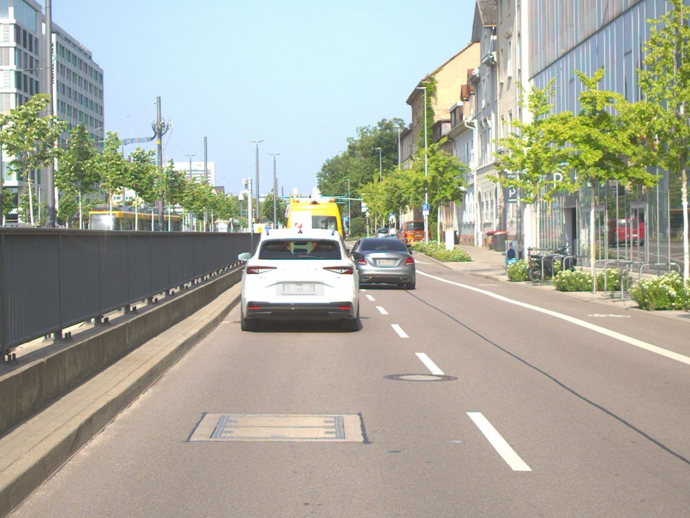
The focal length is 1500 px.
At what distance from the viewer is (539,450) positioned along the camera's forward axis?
10.5 metres

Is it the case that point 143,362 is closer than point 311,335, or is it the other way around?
point 143,362

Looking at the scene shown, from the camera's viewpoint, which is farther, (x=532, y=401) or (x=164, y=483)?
(x=532, y=401)

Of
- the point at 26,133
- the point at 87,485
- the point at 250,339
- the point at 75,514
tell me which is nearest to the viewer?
the point at 75,514

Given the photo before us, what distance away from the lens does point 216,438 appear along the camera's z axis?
10.9 metres

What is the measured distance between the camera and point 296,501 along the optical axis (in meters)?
8.46

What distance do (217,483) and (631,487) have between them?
2.49 m

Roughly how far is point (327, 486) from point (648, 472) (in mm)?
2170

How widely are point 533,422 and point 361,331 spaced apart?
10834mm

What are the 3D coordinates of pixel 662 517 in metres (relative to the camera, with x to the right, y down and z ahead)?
(1.72, 1.39, 8.15)

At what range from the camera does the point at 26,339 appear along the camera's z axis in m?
11.4

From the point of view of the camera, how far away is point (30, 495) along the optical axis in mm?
8377

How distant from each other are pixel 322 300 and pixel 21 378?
11.8m

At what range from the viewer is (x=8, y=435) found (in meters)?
9.87

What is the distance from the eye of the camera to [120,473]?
9.31m

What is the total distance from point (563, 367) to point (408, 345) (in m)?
3.40

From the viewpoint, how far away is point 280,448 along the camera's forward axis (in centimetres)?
1052

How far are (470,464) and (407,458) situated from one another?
544mm

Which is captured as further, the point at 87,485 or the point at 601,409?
the point at 601,409

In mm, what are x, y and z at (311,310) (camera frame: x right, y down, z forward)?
(-496, 753, 22130)

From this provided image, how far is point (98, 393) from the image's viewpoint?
12.4m

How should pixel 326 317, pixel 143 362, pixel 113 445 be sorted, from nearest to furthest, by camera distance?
pixel 113 445 < pixel 143 362 < pixel 326 317

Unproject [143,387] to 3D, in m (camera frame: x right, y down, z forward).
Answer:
(-1.82, 1.15, 13.53)
